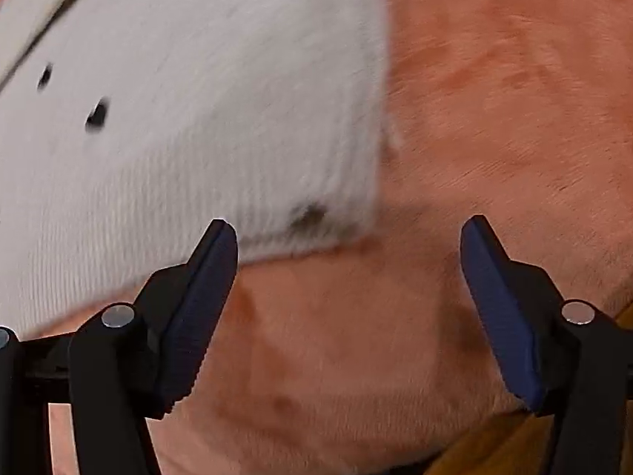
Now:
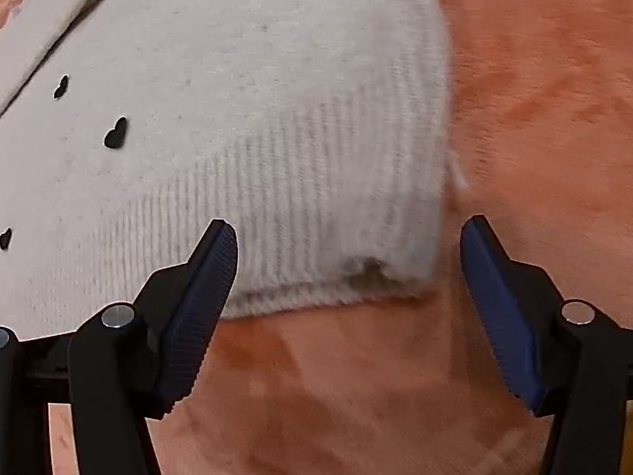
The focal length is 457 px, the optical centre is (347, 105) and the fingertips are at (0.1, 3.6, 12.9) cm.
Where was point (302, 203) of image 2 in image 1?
[259, 165]
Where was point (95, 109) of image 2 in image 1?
[77, 94]
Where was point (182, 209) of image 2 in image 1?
[156, 178]
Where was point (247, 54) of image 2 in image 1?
[215, 37]
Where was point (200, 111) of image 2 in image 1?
[173, 90]
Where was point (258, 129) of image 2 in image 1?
[223, 103]
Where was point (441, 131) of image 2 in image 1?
[378, 97]
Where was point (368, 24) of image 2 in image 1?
[320, 6]
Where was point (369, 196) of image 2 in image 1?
[314, 156]
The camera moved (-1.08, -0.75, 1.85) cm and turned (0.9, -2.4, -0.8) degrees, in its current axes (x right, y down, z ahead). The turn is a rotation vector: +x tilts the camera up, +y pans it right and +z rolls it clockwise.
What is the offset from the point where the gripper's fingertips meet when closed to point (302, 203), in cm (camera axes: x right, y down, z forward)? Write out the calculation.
In image 1: (259, 165)
Lens distortion: small
Corrected for the turn = (259, 165) rotated by (-0.9, 2.4, 0.8) degrees = (278, 171)
Shift in y = 171 - 203 = -32 px
Pixels from centre = 171 - 105 = 66 px
Depth = (focal length * move down - pixels from centre * move ahead) / shift = (457 * (-0.75) - 66 * 1.85) / (-32) = (-342.75 - 122.1) / (-32) = -464.85 / (-32) = 14.5 cm
Right of the camera = (x - centre x) * depth / focal length = (302 - 347) * 14.5 / 457 = -1.4 cm
Down from the camera = (y - centre y) * depth / focal length = (203 - 105) * 14.5 / 457 = 3.1 cm
Offset = (right, down, depth) - fingertips = (-1.4, 3.1, 14.5) - (0.1, 3.6, 12.9) = (-1.5, -0.5, 1.6) cm
Between the fingers? no
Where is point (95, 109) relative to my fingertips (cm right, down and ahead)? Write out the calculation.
In image 1: (77, 94)
Lens distortion: too large to triangulate
Estimated depth ~ 25.8 cm
Right of the camera ~ -16.0 cm
Down from the camera ~ 0.2 cm
Offset = (right, down, depth) - fingertips = (-16.0, 0.2, 25.8) - (0.1, 3.6, 12.9) = (-16.1, -3.4, 12.9) cm
Between the fingers? no
